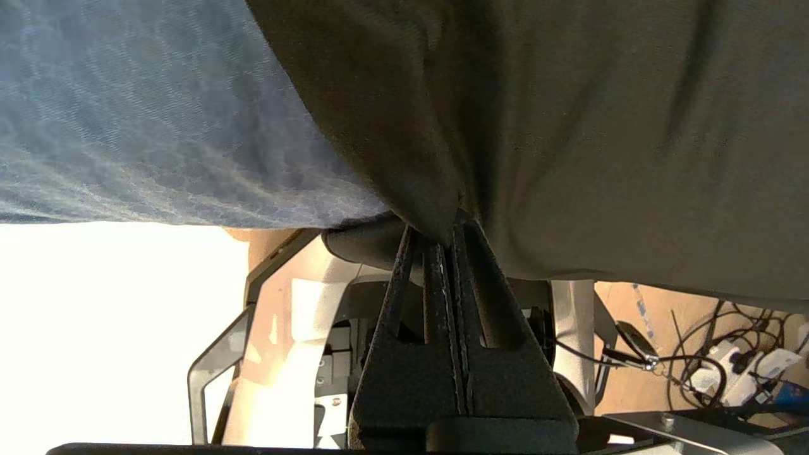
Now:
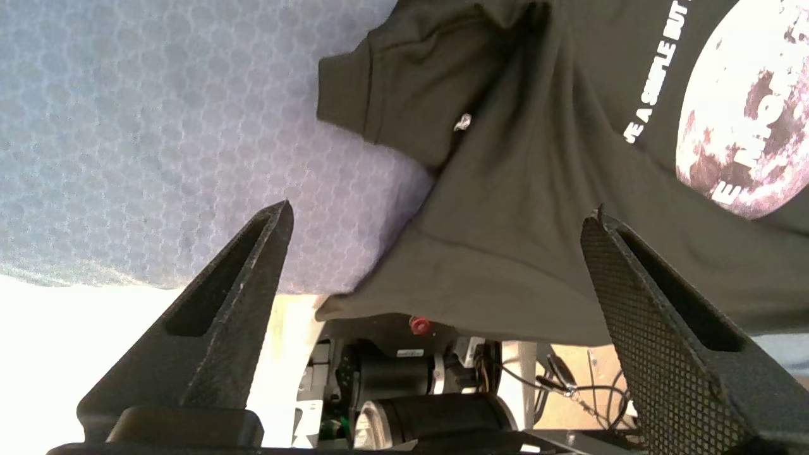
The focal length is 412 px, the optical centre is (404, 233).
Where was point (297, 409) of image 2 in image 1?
[317, 406]
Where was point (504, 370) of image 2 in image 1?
[558, 345]
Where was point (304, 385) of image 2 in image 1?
[324, 377]
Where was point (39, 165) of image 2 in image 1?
out of view
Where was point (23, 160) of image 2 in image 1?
out of view
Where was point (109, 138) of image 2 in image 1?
out of view
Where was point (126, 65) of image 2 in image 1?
out of view
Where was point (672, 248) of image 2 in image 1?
out of view
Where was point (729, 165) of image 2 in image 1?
out of view
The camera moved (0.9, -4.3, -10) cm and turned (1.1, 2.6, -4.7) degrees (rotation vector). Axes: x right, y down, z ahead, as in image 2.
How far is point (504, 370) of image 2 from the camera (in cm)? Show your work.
Match in image 1: (558, 345)
Lens distortion: small
Without the rotation = (558, 345) rotated by (-1.1, -2.6, 4.7) degrees = (528, 363)
Disparity in x = 528 - 504 = 24 px
Pixels from centre = 528 - 404 = 124 px
Depth = (focal length × move right - pixels from centre × move ahead) / disparity = (412 × 0.9 - 124 × (-10)) / 24 = (370.8 - (-1240)) / 24 = 1610.8 / 24 = 67.1 cm
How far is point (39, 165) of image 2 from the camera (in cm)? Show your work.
Match in image 1: out of view, so can't triangulate
Depth by eye ≈ 14.3 cm
